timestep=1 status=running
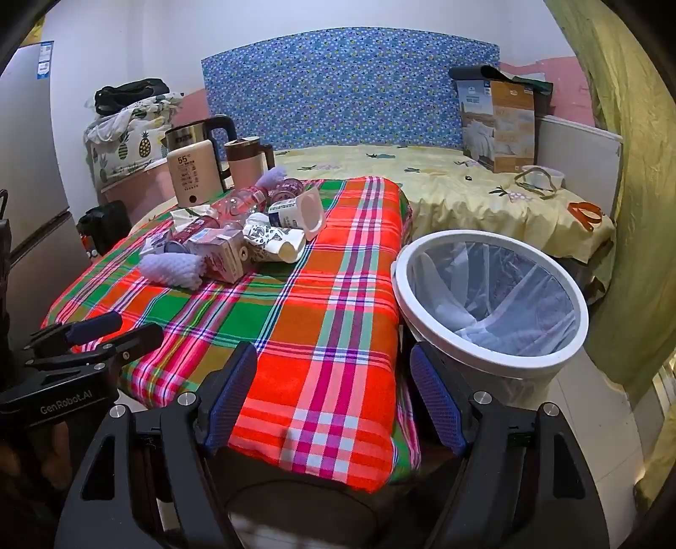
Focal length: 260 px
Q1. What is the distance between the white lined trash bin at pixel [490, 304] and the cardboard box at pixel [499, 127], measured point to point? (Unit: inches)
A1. 43.5 inches

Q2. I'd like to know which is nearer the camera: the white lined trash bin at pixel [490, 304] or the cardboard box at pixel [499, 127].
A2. the white lined trash bin

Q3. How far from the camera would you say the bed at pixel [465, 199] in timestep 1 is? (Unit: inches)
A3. 26.3 inches

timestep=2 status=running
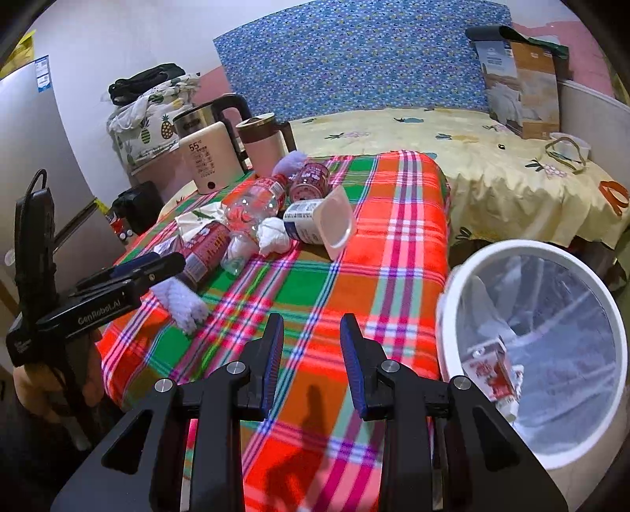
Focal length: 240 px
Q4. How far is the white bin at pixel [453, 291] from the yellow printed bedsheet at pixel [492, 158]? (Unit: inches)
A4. 25.2 inches

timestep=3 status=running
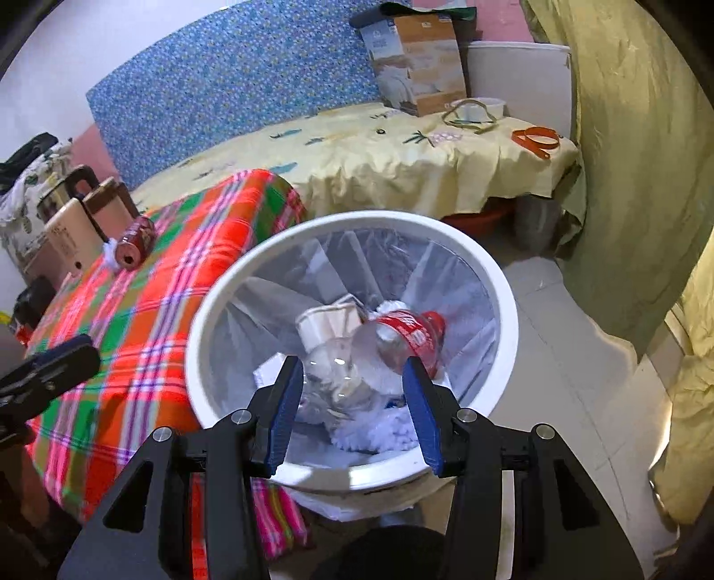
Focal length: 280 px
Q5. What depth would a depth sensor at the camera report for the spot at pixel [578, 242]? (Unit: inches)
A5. 25.5 inches

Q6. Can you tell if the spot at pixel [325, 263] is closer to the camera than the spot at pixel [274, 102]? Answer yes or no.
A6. yes

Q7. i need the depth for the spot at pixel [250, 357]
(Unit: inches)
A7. 9.2 inches

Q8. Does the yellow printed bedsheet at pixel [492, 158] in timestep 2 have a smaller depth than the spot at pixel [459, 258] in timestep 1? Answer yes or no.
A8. no

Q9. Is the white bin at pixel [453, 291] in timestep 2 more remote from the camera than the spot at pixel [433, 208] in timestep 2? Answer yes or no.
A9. no

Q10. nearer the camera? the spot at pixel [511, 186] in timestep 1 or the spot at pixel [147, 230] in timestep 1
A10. the spot at pixel [147, 230] in timestep 1

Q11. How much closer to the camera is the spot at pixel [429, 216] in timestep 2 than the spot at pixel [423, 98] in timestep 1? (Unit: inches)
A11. 37.0 inches

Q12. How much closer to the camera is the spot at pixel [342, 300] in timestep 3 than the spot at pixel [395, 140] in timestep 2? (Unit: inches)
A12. 18.2 inches

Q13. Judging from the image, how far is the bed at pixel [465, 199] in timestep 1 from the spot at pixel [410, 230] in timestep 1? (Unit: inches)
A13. 9.7 inches

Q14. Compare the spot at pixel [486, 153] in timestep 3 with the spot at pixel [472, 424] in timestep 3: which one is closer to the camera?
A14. the spot at pixel [472, 424] in timestep 3

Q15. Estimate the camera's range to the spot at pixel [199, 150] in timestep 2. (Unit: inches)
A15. 18.9 inches

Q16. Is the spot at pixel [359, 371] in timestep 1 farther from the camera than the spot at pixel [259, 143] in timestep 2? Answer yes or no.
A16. no

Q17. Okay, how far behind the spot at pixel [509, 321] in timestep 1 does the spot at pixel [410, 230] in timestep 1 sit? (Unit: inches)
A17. 11.0 inches

